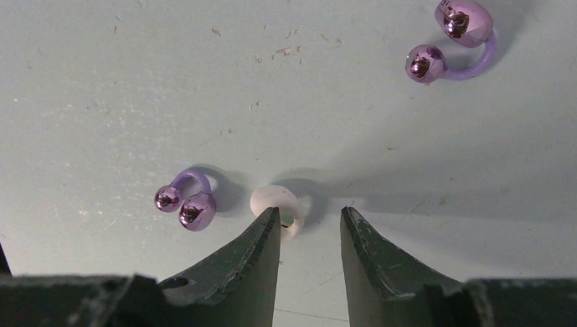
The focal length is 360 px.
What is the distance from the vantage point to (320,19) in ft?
0.427

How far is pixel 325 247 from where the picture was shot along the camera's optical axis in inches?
6.49

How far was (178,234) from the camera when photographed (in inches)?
7.41

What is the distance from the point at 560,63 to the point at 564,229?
0.206 feet

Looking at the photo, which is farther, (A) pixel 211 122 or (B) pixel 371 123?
(A) pixel 211 122

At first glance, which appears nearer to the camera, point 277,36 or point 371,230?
point 371,230

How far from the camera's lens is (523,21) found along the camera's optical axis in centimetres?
11.1

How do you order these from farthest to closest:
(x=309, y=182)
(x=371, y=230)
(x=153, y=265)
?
(x=153, y=265), (x=309, y=182), (x=371, y=230)

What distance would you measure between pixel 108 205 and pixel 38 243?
0.069 m

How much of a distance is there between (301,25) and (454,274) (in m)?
0.120

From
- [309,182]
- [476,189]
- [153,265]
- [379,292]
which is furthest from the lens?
[153,265]

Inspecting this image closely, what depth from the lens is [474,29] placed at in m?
0.105

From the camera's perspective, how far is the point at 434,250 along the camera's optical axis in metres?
0.149

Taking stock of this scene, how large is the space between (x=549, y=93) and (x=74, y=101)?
199 mm

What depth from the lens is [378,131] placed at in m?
0.138

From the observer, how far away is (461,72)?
4.72 inches

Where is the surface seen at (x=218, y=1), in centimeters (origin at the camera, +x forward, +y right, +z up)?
(13.9, -2.6, 6.1)

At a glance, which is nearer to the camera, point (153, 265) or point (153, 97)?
point (153, 97)

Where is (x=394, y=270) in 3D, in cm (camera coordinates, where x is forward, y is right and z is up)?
(8.0, 2.4, -2.4)

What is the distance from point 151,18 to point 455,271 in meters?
0.165

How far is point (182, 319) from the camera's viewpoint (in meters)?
0.045

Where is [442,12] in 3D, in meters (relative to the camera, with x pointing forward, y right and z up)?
(0.107, 0.047, 0.046)

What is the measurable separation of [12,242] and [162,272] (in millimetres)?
107
